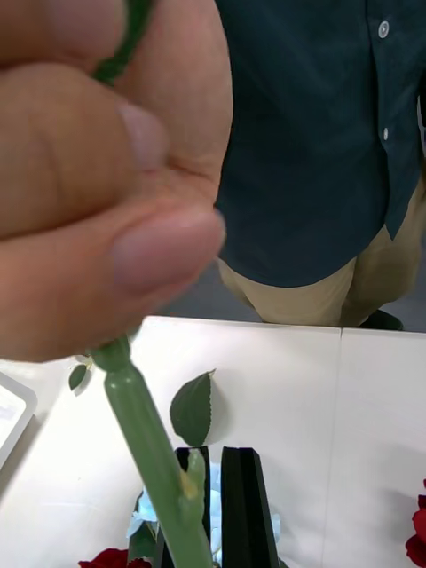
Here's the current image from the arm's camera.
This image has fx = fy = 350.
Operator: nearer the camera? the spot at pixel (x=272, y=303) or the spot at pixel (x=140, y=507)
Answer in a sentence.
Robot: Comparing the spot at pixel (x=272, y=303) with the spot at pixel (x=140, y=507), the nearer to the camera is the spot at pixel (x=140, y=507).
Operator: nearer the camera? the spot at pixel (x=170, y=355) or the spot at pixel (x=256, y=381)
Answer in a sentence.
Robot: Comparing the spot at pixel (x=170, y=355) with the spot at pixel (x=256, y=381), the nearer to the camera is the spot at pixel (x=256, y=381).
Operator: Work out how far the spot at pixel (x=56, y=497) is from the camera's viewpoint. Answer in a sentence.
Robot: The picture puts the spot at pixel (x=56, y=497) at a depth of 47 centimeters.
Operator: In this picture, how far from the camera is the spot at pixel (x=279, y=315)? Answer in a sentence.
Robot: The spot at pixel (x=279, y=315) appears at a camera distance of 51 centimeters.
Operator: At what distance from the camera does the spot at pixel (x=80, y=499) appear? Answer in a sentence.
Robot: In this image, the depth of the spot at pixel (x=80, y=499) is roughly 46 centimeters.
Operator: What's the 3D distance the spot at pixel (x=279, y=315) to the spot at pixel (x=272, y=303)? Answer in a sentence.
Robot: The spot at pixel (x=279, y=315) and the spot at pixel (x=272, y=303) sit about 3 centimeters from each other.
